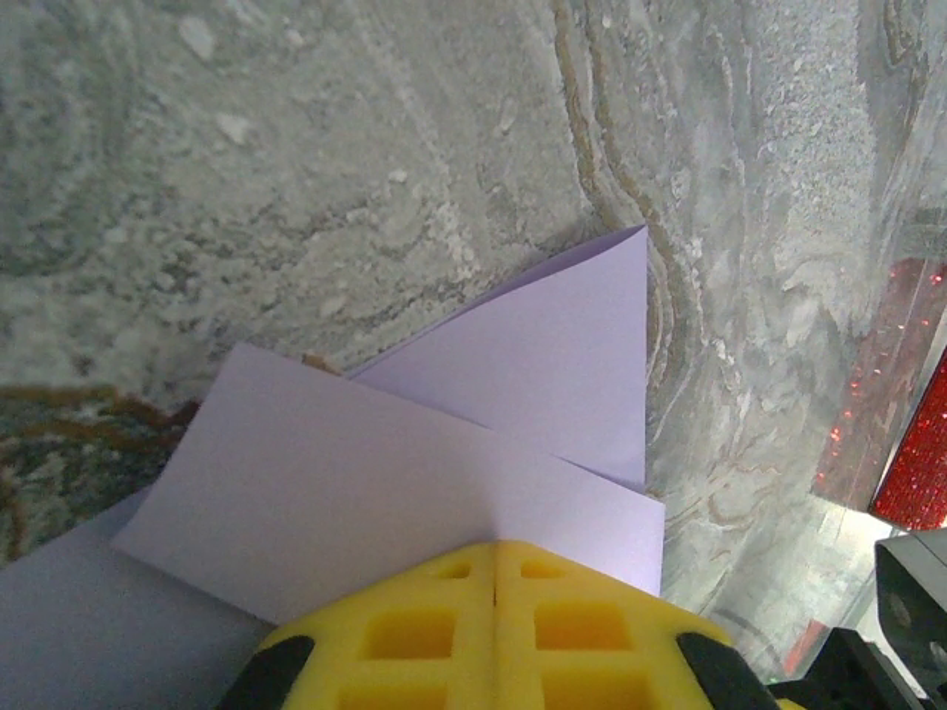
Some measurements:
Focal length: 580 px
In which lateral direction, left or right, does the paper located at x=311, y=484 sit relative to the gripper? Left
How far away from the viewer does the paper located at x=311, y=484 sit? 6.4 cm
